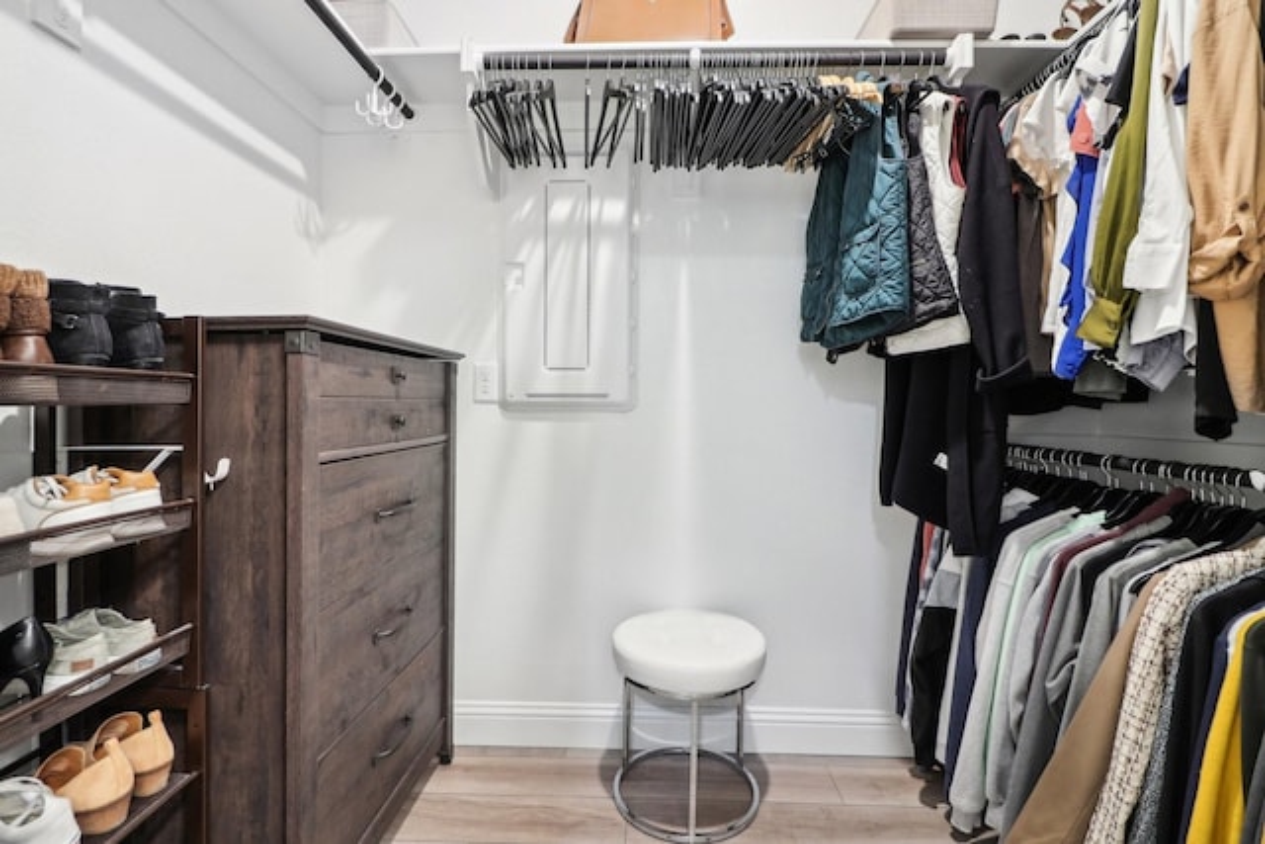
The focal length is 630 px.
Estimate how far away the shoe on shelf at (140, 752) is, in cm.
98.9
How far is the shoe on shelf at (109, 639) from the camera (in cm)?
97.4
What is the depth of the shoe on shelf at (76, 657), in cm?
89.4
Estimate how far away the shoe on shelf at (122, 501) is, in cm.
93.4
